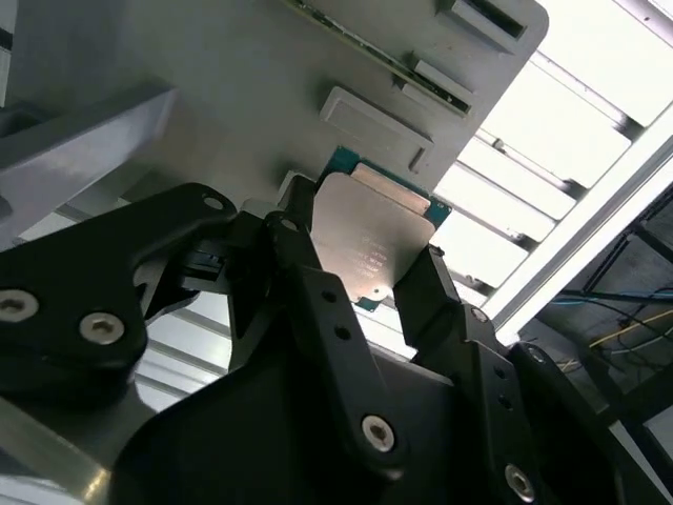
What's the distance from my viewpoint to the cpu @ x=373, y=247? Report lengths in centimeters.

14.3 cm

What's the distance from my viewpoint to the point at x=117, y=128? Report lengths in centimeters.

16.2 cm

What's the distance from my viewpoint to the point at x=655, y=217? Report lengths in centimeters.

111.2 cm

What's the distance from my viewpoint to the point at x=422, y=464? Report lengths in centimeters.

6.8 cm

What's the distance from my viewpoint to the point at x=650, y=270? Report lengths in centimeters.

120.5 cm

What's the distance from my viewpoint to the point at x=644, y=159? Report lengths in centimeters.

22.4 cm

